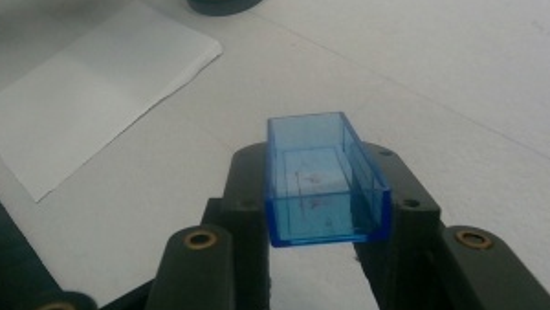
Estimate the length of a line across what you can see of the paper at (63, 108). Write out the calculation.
Actual span ~ 14.5 cm
Edges: (3, 157), (173, 21)
Span in pixels = sqrt((173 - 3)**2 + (157 - 21)**2) = 218 px
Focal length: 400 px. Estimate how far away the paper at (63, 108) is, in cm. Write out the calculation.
Distance from the camera = focal length * actual span / span in pixels = 400 * 14.5 / 218 = 26.6 cm
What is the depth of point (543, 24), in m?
0.234
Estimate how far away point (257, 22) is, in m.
0.277
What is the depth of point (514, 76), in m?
0.217
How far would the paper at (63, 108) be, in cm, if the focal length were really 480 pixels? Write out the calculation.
Distance from the camera = focal length * actual span / span in pixels = 480 * 14.5 / 218 = 31.9 cm
